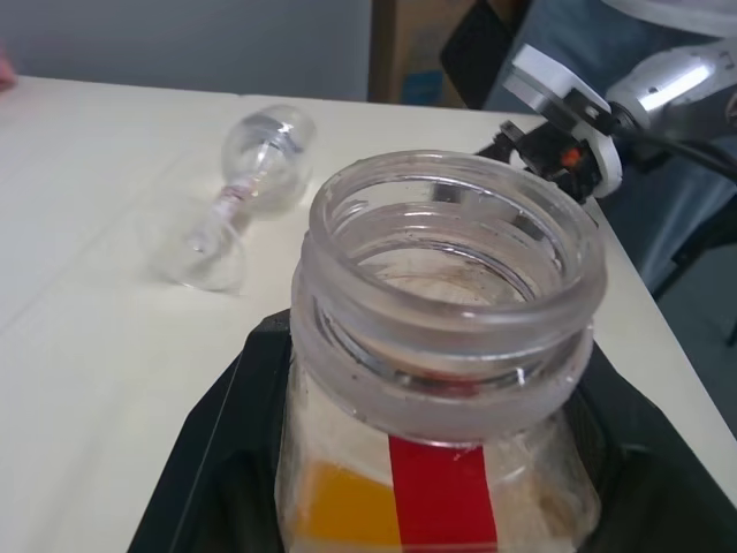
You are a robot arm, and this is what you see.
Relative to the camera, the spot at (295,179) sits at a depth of 391 mm.
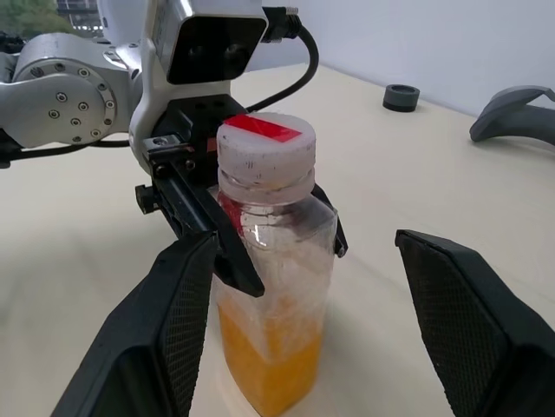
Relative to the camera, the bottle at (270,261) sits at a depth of 132 mm.
